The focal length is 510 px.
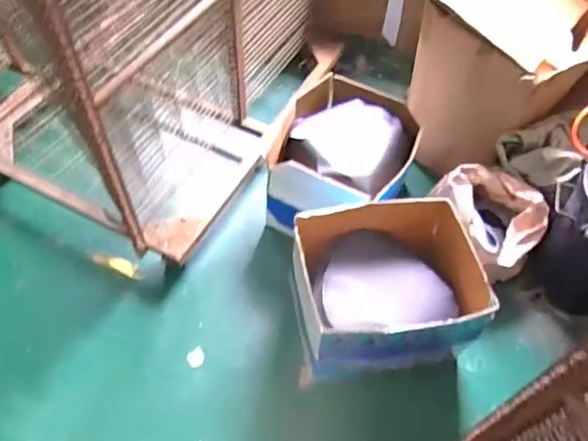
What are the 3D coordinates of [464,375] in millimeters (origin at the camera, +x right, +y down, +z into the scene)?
(503, 458, 1518)

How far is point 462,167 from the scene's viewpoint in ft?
5.333

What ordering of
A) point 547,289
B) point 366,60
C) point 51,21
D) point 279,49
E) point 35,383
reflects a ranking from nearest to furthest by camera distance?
point 51,21
point 35,383
point 547,289
point 279,49
point 366,60

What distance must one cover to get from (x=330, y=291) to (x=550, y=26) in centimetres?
123.4

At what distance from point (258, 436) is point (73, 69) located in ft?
3.300

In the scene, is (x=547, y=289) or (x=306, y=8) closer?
(x=547, y=289)

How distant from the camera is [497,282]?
5.633ft

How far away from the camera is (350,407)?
54.61 inches

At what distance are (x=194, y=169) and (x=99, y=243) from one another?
0.393 metres

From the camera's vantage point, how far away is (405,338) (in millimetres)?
1242

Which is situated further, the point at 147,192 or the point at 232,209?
the point at 232,209

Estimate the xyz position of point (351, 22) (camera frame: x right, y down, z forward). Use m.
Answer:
(0.242, -0.833, 2.164)

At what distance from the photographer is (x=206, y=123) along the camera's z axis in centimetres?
174.3

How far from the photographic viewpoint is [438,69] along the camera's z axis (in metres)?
1.747

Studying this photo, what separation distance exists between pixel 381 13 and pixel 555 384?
1923 millimetres

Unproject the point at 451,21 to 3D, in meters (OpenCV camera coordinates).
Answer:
(0.508, -0.645, 1.664)

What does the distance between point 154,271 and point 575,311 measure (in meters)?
1.291

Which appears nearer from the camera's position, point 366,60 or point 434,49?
point 434,49

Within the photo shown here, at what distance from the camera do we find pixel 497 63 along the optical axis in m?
1.585

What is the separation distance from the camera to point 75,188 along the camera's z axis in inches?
62.11

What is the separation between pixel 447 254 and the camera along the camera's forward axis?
145.3cm

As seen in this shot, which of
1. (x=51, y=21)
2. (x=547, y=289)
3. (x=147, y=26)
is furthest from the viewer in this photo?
(x=547, y=289)

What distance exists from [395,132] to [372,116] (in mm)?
97
